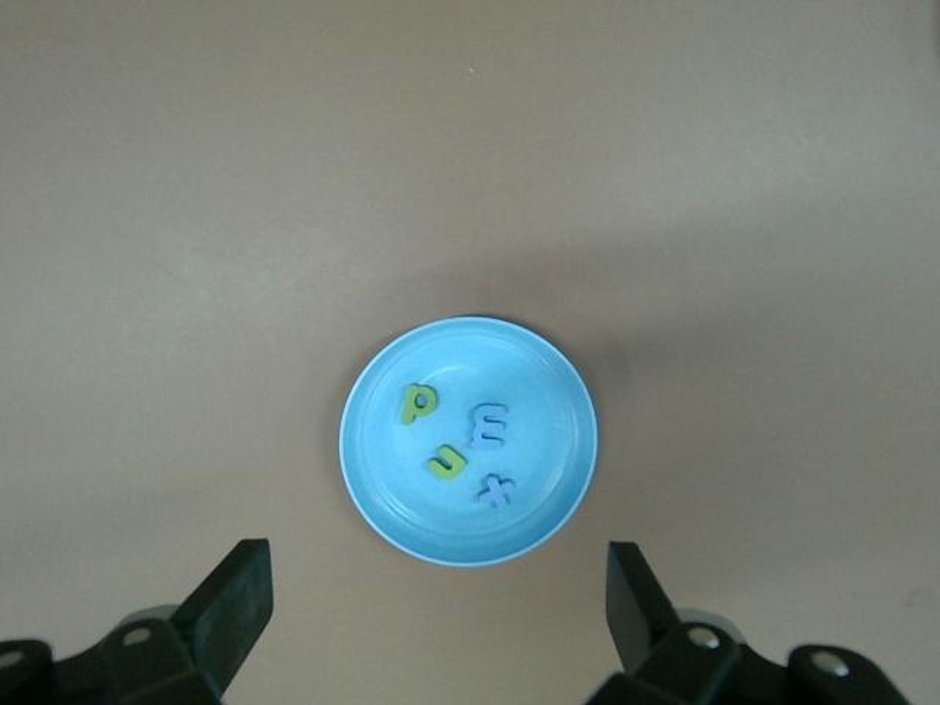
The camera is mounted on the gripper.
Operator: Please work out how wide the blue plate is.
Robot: 20.0cm
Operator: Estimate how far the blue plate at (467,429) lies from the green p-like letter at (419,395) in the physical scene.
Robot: 4.8cm
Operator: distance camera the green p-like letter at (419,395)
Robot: 45.3cm
